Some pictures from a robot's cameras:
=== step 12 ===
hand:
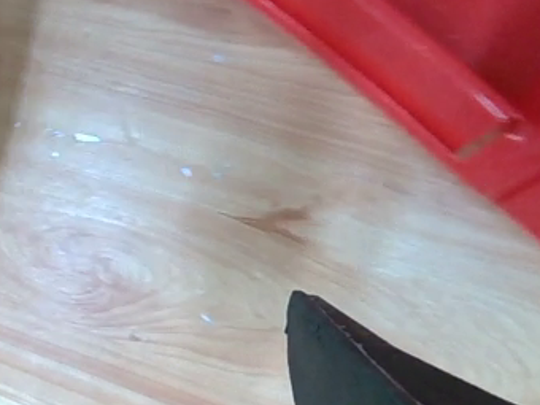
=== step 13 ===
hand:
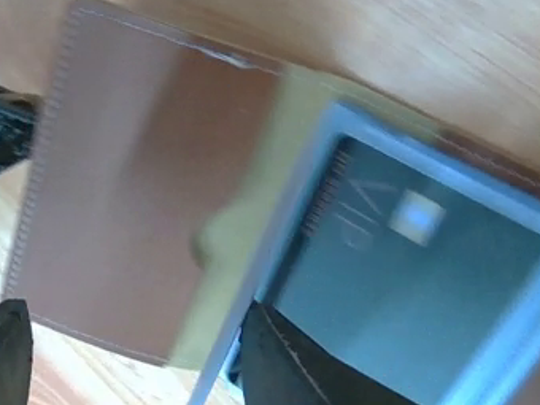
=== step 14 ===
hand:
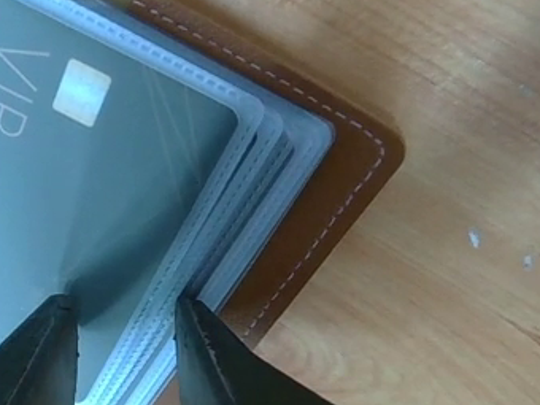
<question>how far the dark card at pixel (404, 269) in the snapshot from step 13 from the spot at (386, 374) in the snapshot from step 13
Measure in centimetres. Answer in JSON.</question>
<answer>{"estimate_cm": 3.1}</answer>
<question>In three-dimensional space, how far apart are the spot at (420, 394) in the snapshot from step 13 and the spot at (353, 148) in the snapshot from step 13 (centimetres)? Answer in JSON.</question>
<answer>{"estimate_cm": 6.9}</answer>
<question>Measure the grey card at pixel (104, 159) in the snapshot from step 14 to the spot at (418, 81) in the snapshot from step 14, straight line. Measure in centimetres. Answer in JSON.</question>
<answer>{"estimate_cm": 5.9}</answer>
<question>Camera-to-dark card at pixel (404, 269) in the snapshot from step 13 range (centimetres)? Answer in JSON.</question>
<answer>{"estimate_cm": 18.4}</answer>
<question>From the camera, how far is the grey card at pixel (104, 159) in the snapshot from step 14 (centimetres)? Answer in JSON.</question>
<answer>{"estimate_cm": 12.7}</answer>
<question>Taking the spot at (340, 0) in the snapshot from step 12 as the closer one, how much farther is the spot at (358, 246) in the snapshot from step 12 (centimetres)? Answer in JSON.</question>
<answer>{"estimate_cm": 5.2}</answer>
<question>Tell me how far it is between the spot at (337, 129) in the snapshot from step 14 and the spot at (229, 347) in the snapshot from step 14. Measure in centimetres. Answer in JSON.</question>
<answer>{"estimate_cm": 4.8}</answer>
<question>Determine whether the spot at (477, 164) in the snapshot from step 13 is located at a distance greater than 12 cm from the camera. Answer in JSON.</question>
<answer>{"estimate": true}</answer>
